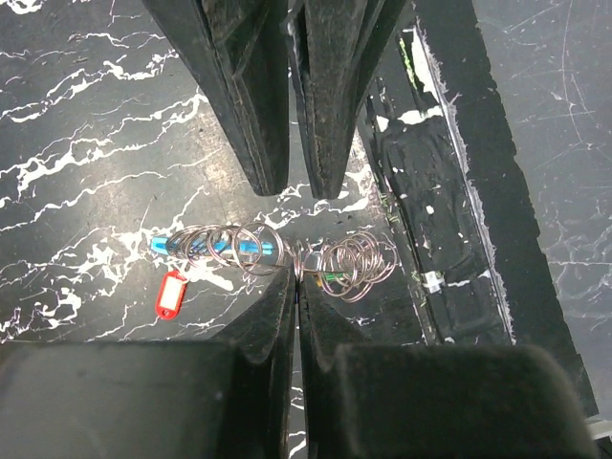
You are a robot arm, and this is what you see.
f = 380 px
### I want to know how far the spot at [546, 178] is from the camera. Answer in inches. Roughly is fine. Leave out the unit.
14

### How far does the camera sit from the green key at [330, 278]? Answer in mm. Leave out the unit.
362

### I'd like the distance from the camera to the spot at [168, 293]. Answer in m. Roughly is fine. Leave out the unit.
0.36

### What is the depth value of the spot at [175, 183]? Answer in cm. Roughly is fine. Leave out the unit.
36

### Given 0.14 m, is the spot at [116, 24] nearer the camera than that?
No

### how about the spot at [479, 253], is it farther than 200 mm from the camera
Yes

